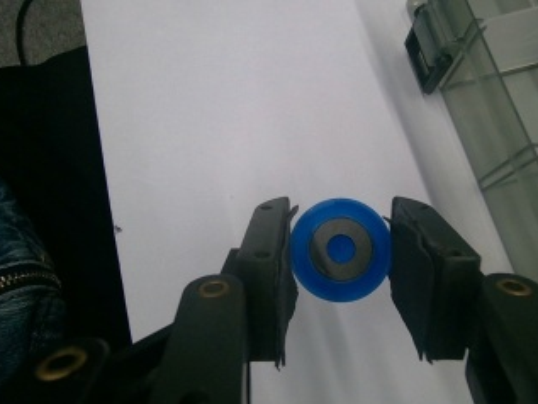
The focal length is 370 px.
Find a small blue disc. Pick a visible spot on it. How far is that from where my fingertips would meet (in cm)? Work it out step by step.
Where the fingertips would meet: pixel (337, 232), depth ≈ 11.2 cm
Small blue disc: pixel (323, 284), depth ≈ 8.6 cm
Forward = object depth − fingertip depth = 8.6 − 11.2 = -2.6 cm
Right of the fingertips ≈ -0.5 cm
Down from the fingertips ≈ 1.0 cm
Total distance = √(forward² + right² + down²) = √((-2.6)² + (-0.5)² + 1.0²) = 2.8 cm
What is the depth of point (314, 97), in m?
0.16
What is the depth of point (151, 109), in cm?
16.0
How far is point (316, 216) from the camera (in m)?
0.09
